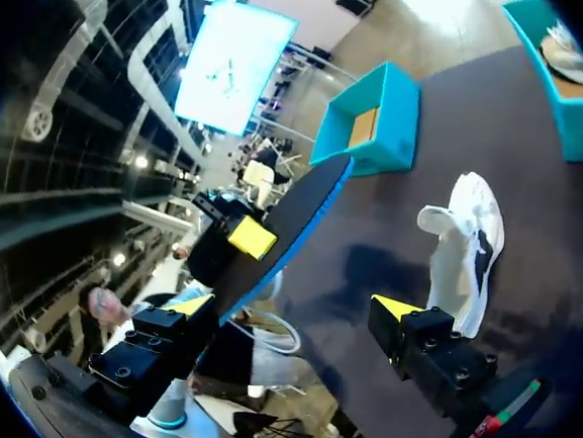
Please compare the shoe @ (468, 235) and the spot at pixel (331, 182) and say which is nearer to the camera.
the spot at pixel (331, 182)

Please compare the spot at pixel (232, 164) and the spot at pixel (330, 362) and say which is nearer to the camera.
the spot at pixel (330, 362)

Please compare the spot at pixel (153, 100) and the spot at pixel (252, 45) and say which is nearer to the camera.
the spot at pixel (252, 45)

Please compare the spot at pixel (378, 49) and the spot at pixel (117, 200) and say which is nearer to the camera.
the spot at pixel (378, 49)

Please determine how far apart the spot at pixel (252, 45) and the shoe @ (468, 235) are. [meters]
approx. 1.58 m

